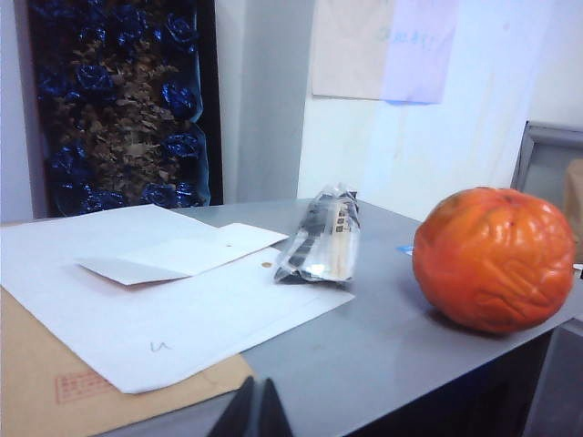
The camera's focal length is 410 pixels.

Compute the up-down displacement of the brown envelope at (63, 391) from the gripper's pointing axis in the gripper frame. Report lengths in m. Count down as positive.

0.042

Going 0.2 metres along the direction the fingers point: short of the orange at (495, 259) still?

no

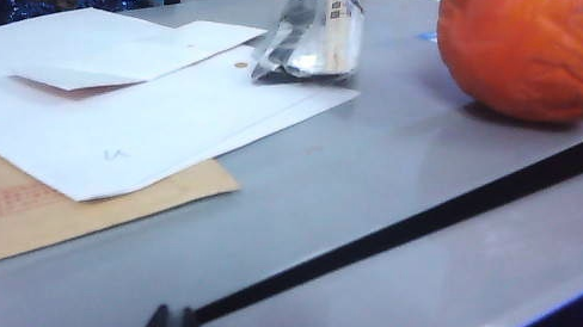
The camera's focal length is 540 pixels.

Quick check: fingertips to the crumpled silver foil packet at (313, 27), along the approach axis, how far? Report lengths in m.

0.222

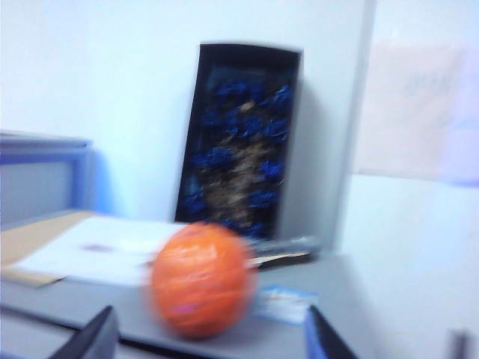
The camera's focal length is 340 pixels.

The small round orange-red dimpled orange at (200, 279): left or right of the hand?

left

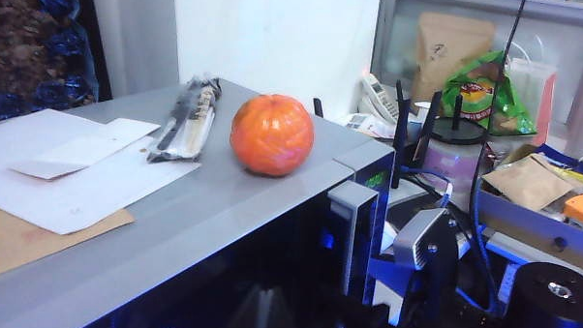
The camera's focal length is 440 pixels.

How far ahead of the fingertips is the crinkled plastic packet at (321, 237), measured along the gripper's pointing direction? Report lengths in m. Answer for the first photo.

0.197

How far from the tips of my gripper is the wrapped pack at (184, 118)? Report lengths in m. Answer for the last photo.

0.418

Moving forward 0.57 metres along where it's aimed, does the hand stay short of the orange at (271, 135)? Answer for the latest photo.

no

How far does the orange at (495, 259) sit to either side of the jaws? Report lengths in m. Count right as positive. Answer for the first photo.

0.097

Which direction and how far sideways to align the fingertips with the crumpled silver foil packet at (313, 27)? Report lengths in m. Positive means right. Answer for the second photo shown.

0.055

